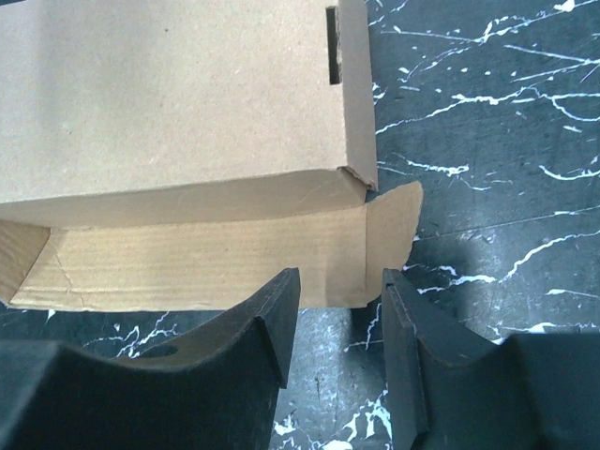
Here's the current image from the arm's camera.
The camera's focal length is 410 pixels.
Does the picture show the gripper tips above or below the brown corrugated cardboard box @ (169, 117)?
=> below
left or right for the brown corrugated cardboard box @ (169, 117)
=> left
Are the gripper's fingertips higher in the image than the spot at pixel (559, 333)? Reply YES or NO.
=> YES
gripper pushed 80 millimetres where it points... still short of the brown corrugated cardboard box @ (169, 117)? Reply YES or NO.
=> NO
